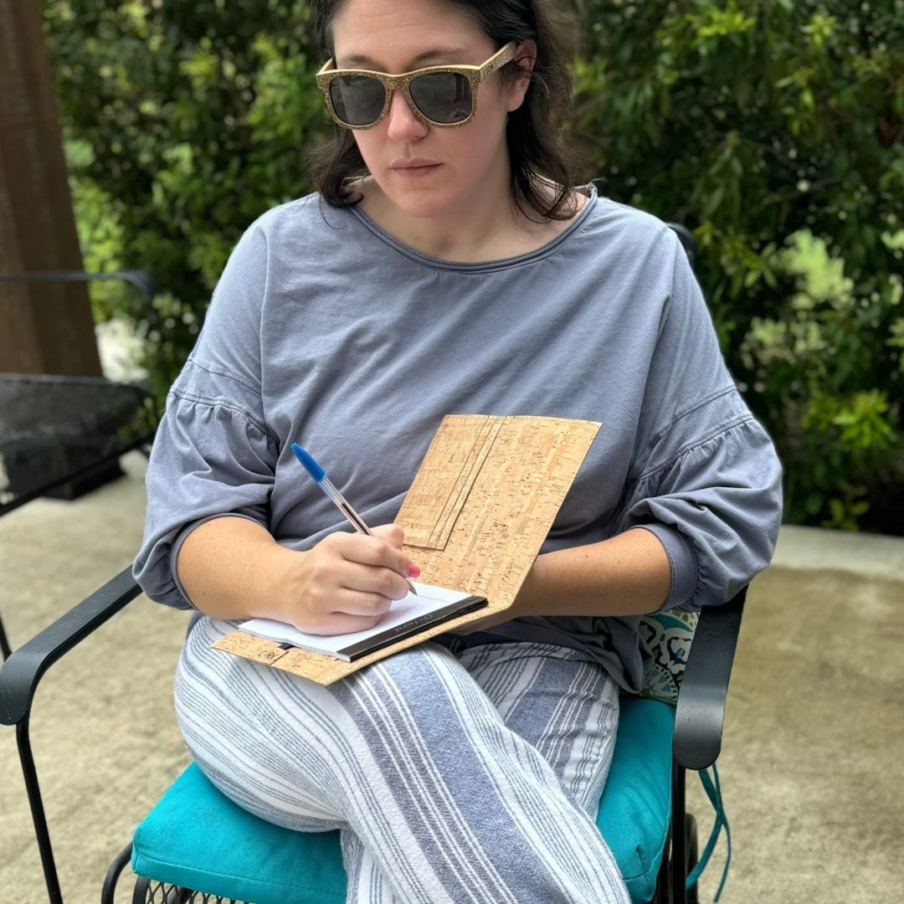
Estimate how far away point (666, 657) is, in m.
1.78
